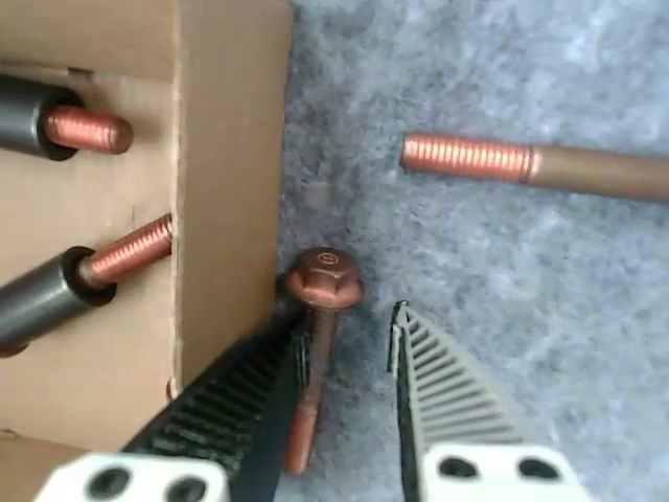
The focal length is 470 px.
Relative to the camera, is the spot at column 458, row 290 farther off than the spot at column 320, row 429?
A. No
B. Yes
A
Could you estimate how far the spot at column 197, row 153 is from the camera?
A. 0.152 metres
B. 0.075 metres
B
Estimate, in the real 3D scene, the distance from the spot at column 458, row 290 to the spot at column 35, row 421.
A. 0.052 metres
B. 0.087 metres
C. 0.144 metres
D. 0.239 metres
C
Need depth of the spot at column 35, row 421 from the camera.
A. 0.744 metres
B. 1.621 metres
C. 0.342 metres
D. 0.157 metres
D
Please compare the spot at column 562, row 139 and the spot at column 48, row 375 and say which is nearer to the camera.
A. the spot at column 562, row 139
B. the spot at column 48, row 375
A
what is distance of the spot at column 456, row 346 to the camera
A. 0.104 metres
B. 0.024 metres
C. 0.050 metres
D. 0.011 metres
A
